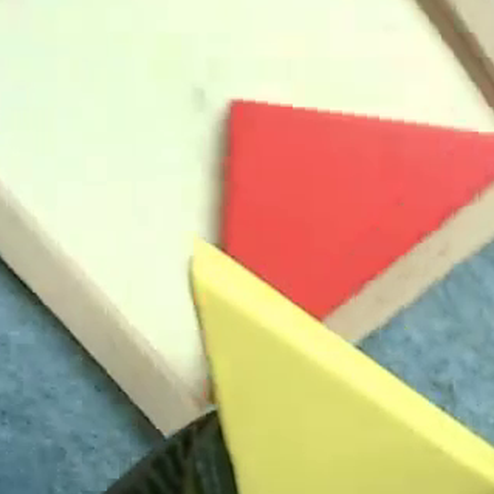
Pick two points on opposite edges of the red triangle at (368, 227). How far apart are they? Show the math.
Physical size ≈ 3.7 cm
Edges: (361, 289), (382, 120)
Size in the image = √((382 − 361)² + (289 − 120)²) = 170 px
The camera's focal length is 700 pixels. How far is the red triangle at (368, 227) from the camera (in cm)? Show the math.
Depth = focal length × physical size ÷ size in the image = 700 × 3.7 ÷ 170 = 15.2 cm
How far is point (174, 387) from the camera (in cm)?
16.4
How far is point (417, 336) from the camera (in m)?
0.171
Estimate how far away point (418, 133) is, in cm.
15.1
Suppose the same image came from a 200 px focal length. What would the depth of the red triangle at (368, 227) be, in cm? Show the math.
Depth = focal length × physical size ÷ size in the image = 200 × 3.7 ÷ 170 = 4.4 cm
